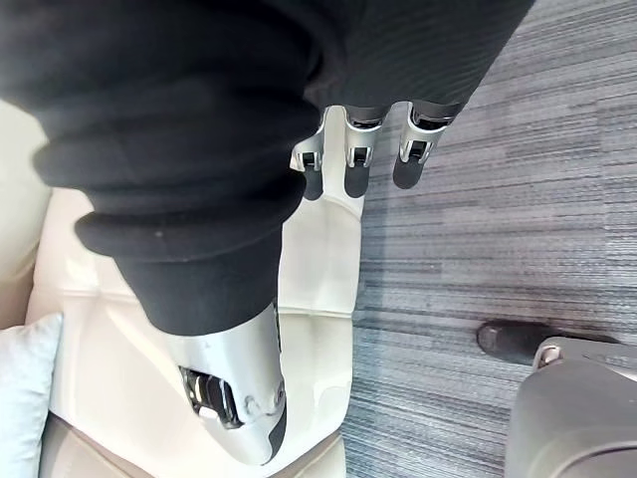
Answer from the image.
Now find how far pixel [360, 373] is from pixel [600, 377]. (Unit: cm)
52.1
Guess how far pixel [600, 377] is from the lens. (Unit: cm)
16.8
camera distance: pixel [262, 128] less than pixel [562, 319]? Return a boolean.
True
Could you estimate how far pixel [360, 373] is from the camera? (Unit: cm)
64.9
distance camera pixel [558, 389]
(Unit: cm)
16.9
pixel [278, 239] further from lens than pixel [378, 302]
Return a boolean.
False
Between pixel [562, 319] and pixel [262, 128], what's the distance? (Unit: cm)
62.1
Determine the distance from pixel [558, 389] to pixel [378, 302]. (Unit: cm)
47.9
